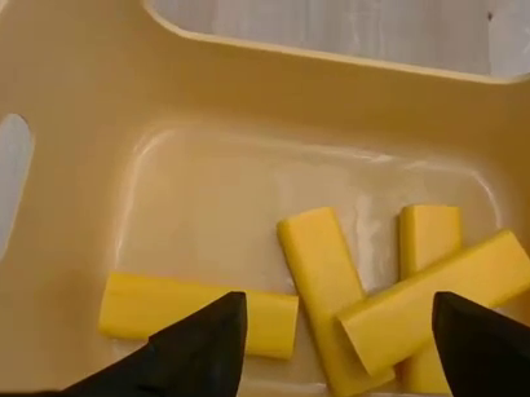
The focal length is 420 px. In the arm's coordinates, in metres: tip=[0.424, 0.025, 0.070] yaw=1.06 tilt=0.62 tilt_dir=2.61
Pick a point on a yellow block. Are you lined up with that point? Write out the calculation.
Yellow block: at (330, 289)
Going straight down, the gripper lands at: (330, 317)
Gap right in the image ≈ -0.001 m
Gap up in the image ≈ 0.011 m
Image right, in the arm's axes = (cos(yaw), sin(yaw)) = (cos(1.06), sin(1.06)) = (0.489, 0.872)
Image up, in the arm's axes = (-sin(yaw), cos(yaw)) = (-0.872, 0.489)
Move = gap right × image right + gap up × image up = -0.001 × (0.489, 0.872) + 0.011 × (-0.872, 0.489) = (-0.010, 0.005) m
Goal = tip + move = (0.424, 0.025) + (-0.010, 0.005) = (0.414, 0.030) m
Distance to move = √((-0.010)² + 0.005²) = 0.011 m
Lined up (within 0.02 m)? 0.011 < 0.02, so yes
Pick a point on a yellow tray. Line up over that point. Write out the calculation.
Yellow tray: at (208, 135)
Going straight down, the gripper lands at: (330, 317)
Gap right in the image ≈ -0.053 m
Gap up in the image ≈ 0.079 m
Image right, in the arm's axes = (cos(yaw), sin(yaw)) = (cos(1.06), sin(1.06)) = (0.489, 0.872)
Image up, in the arm's axes = (-sin(yaw), cos(yaw)) = (-0.872, 0.489)
Move = gap right × image right + gap up × image up = -0.053 × (0.489, 0.872) + 0.079 × (-0.872, 0.489) = (-0.095, -0.008) m
Goal = tip + move = (0.424, 0.025) + (-0.095, -0.008) = (0.329, 0.017) m
Distance to move = √((-0.095)² + (-0.008)²) = 0.095 m
Already lined up (within 0.02 m)? 0.095 ≥ 0.02, so no
